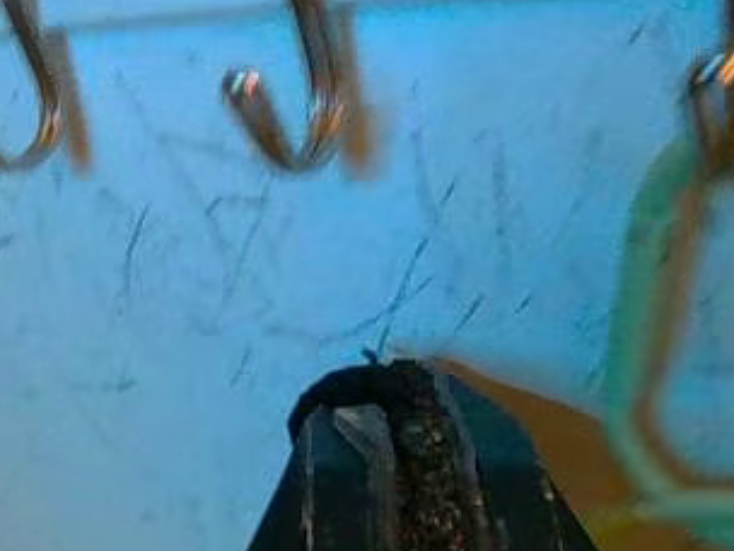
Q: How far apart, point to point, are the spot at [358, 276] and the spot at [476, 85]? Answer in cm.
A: It's about 3.0 cm.
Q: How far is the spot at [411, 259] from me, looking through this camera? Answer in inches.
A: Approximately 4.5 in.
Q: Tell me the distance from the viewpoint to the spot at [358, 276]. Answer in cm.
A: Looks like 12.1 cm.
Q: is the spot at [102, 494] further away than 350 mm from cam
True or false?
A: false
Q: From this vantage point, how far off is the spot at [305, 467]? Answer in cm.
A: It's about 8.7 cm away.
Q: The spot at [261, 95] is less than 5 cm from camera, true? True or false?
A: false
